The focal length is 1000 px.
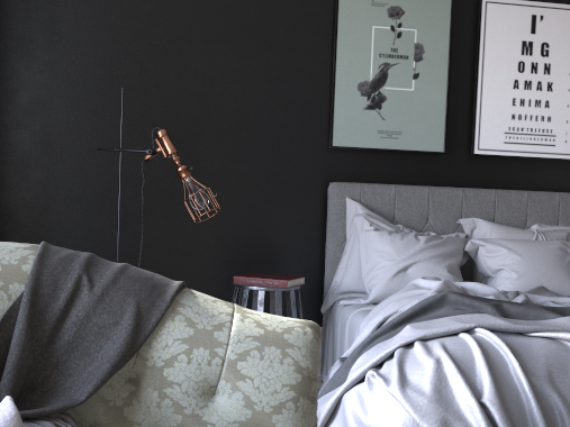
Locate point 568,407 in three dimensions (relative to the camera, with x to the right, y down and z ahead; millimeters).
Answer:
(1145, 786, 3925)

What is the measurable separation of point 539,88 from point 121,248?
297cm

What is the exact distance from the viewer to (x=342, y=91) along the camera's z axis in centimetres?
654

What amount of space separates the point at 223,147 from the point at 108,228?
0.89 metres

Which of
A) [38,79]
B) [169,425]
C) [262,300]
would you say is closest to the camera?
[169,425]

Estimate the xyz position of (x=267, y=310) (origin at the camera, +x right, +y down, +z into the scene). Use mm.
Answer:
(-116, 642, 6601)

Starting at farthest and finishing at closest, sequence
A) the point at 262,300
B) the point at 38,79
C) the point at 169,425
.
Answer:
the point at 38,79
the point at 262,300
the point at 169,425

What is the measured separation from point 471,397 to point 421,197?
9.22ft

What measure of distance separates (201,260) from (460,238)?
1.68m

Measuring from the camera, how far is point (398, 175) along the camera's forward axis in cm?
666

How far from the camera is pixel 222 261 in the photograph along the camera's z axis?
21.5 feet

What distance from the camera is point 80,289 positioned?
2.45 meters

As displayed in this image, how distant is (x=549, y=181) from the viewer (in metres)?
6.79

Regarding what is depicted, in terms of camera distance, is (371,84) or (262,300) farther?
(371,84)

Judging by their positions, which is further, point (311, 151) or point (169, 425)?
point (311, 151)

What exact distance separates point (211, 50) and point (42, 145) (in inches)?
47.7

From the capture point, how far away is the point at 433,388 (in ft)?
12.9

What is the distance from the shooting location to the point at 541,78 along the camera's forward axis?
6698 millimetres

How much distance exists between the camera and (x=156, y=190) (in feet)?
21.3

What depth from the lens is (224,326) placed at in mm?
2545

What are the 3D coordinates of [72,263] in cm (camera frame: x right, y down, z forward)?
(-51, 12, 249)

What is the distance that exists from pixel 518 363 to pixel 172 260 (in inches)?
120

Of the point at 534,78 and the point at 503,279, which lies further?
the point at 534,78
